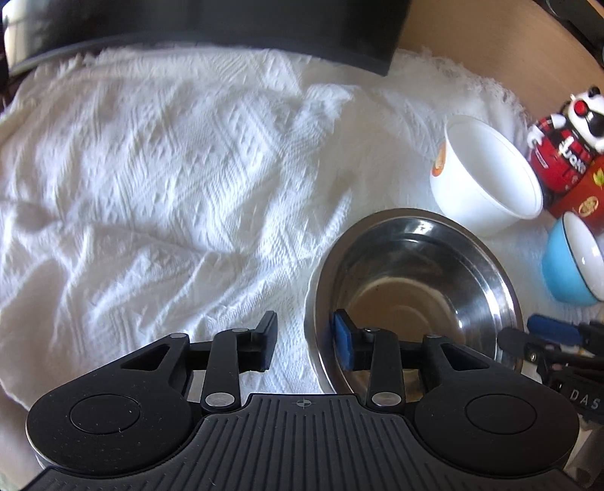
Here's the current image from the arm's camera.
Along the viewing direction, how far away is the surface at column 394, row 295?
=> Approx. 8.0 inches.
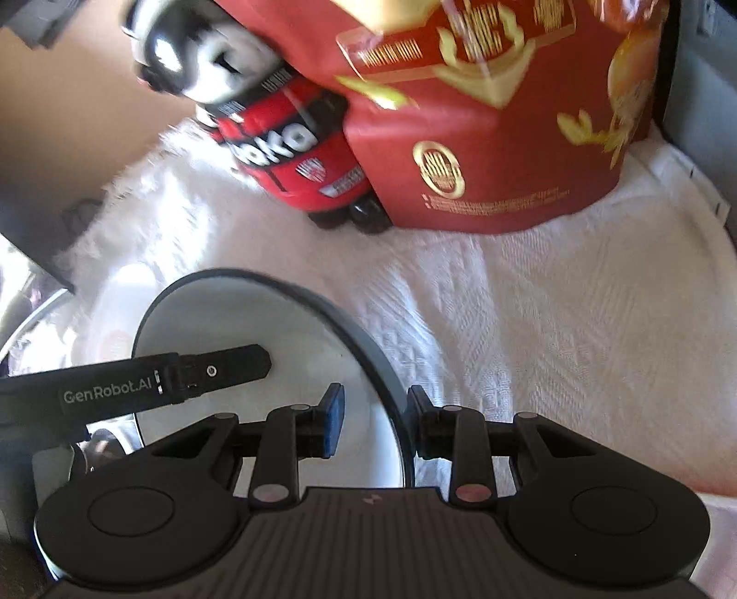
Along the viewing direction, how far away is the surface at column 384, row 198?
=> Approx. 9.2 inches.
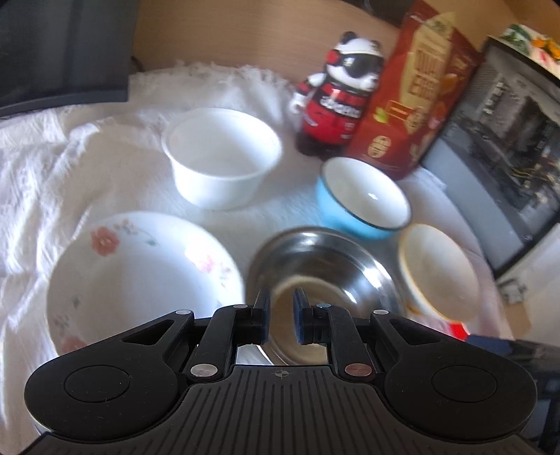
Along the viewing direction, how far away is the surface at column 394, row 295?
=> Approx. 10.3 inches.
